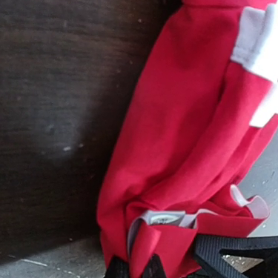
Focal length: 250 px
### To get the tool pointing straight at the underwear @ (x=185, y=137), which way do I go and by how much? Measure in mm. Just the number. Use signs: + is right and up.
(+18, +50)

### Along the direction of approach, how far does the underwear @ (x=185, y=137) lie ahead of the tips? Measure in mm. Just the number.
17

